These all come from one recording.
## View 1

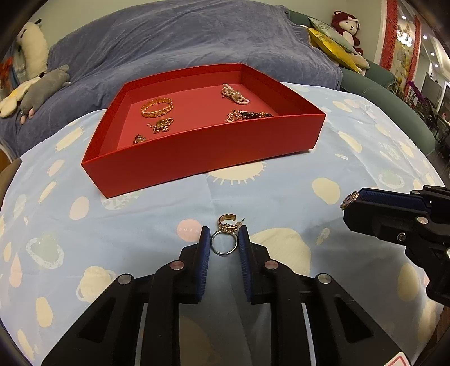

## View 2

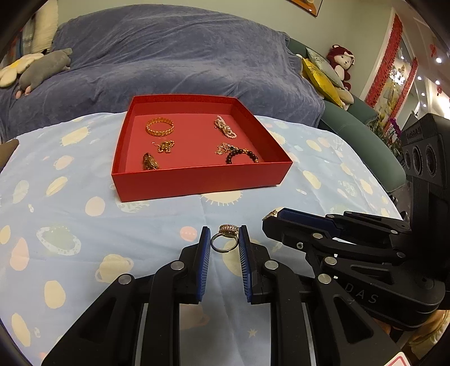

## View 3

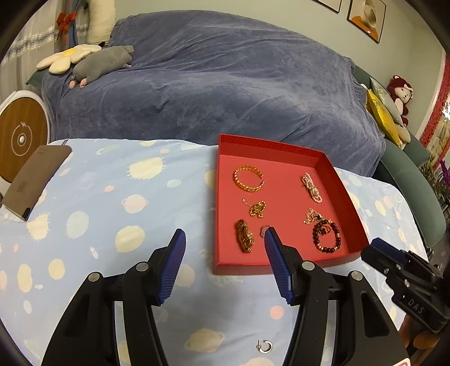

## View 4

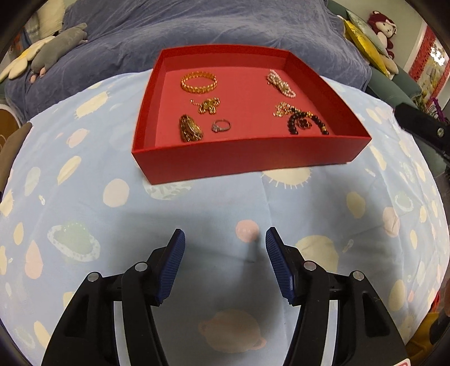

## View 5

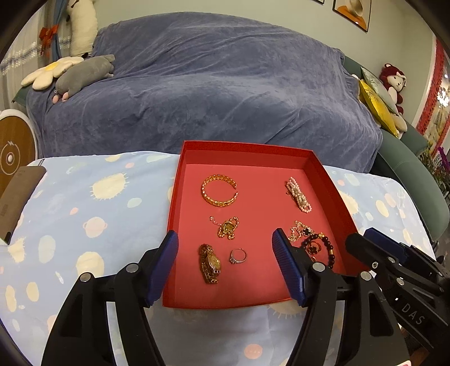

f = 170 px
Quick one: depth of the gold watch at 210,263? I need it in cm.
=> around 17.8 centimetres
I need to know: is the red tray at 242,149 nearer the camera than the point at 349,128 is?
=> yes
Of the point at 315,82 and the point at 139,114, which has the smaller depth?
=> the point at 139,114
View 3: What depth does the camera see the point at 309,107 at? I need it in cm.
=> around 76.5 centimetres
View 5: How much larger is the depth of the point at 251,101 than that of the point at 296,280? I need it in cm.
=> around 58.8 centimetres
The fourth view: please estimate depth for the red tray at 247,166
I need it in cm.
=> around 15.5 centimetres
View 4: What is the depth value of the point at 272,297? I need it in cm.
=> around 11.5 centimetres
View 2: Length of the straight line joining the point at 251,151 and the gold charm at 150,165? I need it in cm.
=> around 18.5 centimetres
